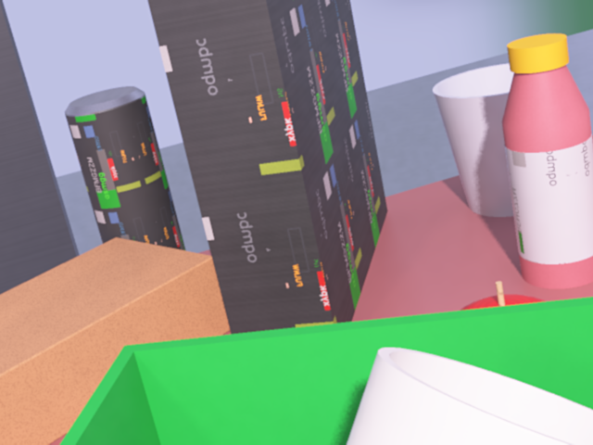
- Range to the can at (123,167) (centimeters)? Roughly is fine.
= 59
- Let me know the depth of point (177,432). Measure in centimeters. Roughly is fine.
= 38
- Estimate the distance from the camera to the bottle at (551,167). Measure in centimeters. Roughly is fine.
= 49
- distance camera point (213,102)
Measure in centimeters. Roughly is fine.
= 45
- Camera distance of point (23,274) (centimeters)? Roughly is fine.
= 220
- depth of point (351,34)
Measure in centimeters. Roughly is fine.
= 62
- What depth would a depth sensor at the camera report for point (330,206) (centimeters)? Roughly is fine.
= 51
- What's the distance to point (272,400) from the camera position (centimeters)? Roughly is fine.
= 37
